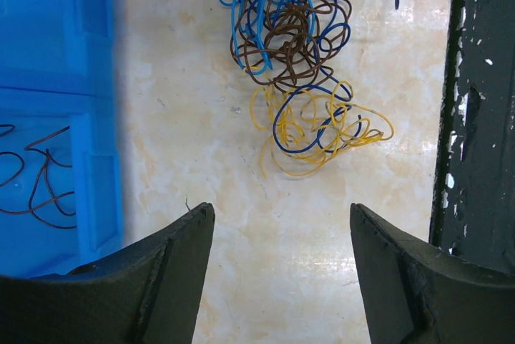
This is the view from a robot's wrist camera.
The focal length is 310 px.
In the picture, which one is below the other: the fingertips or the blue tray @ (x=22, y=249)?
the blue tray @ (x=22, y=249)

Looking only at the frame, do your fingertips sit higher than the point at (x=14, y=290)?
yes

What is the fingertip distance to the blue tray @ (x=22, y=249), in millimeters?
285

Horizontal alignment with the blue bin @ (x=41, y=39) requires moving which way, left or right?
left

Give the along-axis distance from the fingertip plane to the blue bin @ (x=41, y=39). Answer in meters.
0.174

